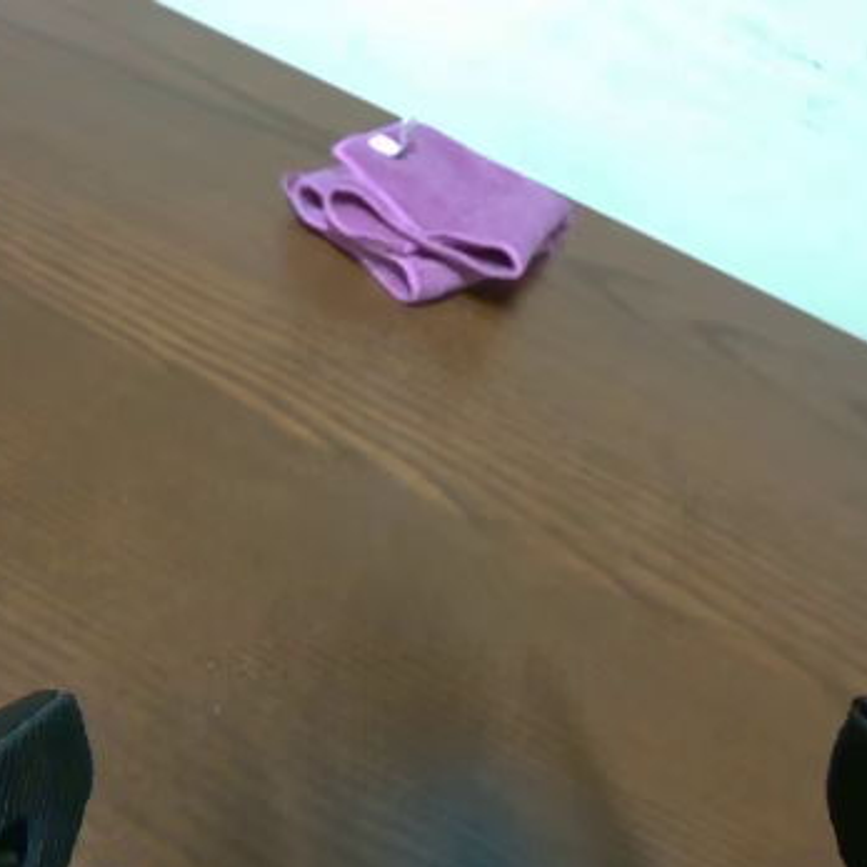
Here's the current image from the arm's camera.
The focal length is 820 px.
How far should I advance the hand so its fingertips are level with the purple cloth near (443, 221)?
Roughly 0.367 m

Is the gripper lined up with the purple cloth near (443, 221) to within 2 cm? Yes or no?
Yes

